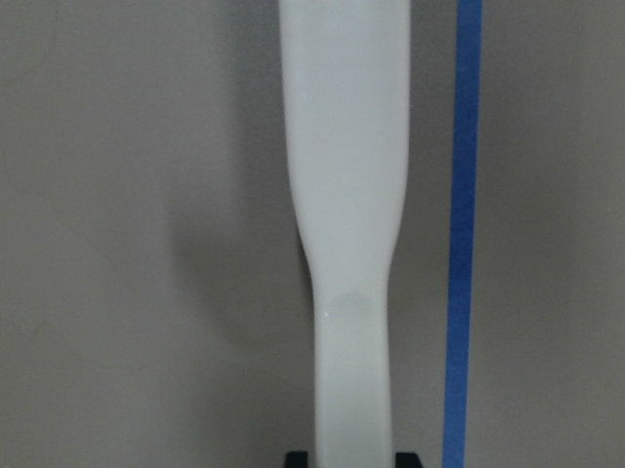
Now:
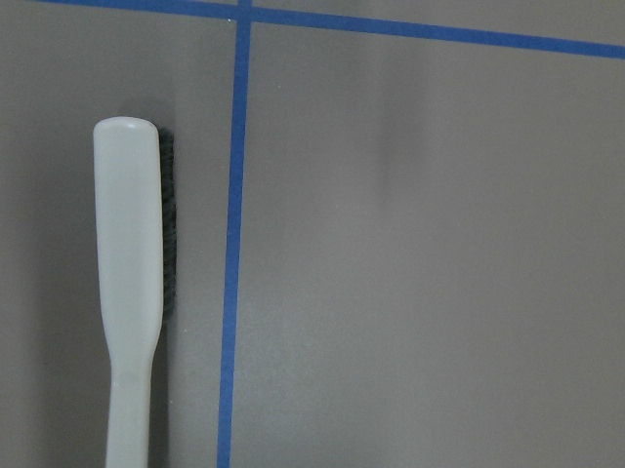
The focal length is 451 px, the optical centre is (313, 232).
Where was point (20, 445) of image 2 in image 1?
[129, 441]
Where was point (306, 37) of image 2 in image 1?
out of view
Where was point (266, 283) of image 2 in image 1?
[528, 156]
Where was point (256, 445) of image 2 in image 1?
[509, 441]
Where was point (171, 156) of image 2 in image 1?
out of view
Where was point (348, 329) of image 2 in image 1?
out of view
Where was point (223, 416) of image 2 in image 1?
[452, 394]
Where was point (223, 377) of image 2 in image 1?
[452, 328]
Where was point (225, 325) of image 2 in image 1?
[455, 235]
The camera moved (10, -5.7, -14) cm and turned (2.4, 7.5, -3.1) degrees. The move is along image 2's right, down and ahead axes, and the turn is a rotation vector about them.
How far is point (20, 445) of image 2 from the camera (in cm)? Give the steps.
In image 1: (129, 441)
Lens distortion: small
With the camera's turn undone = (129, 441) rotated by (-2.4, -7.5, 3.1) degrees = (38, 467)
Parallax in y = 467 - 445 = 22 px
Pixels from centre = 467 - 232 = 235 px
Depth = (focal length · move down - pixels from centre · move ahead) / parallax = (451 · (-5.7) - 235 · (-14)) / 22 = (-2570.7 - (-3290)) / 22 = 719.3 / 22 = 32.7 cm
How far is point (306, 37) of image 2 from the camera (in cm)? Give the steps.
In image 1: out of view, so can't triangulate
Estimated depth ≈ 32.2 cm
